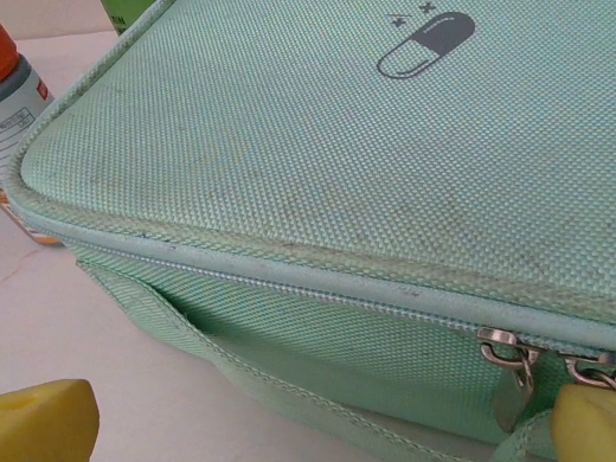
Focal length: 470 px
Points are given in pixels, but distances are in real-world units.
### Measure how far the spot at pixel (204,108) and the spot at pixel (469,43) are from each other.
Around 9.0 cm.

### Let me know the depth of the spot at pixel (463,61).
Around 14.6 cm.

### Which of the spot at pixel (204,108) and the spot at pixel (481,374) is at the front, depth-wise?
The spot at pixel (481,374).

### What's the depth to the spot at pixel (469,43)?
Around 15.2 cm.

